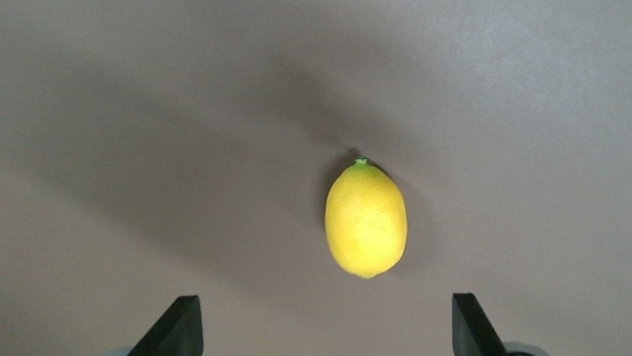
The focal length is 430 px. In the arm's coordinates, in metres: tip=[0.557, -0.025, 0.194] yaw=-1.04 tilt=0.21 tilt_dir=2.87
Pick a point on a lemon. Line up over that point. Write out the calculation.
Lemon: at (365, 215)
Where the gripper would land: (370, 171)
Gap right in the image ~ -0.002 m
Gap up in the image ~ -0.025 m
Image right, in the arm's axes = (cos(yaw), sin(yaw)) = (cos(-1.04), sin(-1.04)) = (0.506, -0.862)
Image up, in the arm's axes = (-sin(yaw), cos(yaw)) = (0.862, 0.506)
Move = gap right * image right + gap up * image up = -0.002 * (0.506, -0.862) + (-0.025) * (0.862, 0.506) = (-0.023, -0.011) m
Goal = tip + move = (0.557, -0.025) + (-0.023, -0.011) = (0.534, -0.036) m
Distance to move = sqrt((-0.023)**2 + (-0.011)**2) = 0.025 m
Lined up to begin with (within 0.02 m)? 0.025 >= 0.02, so no
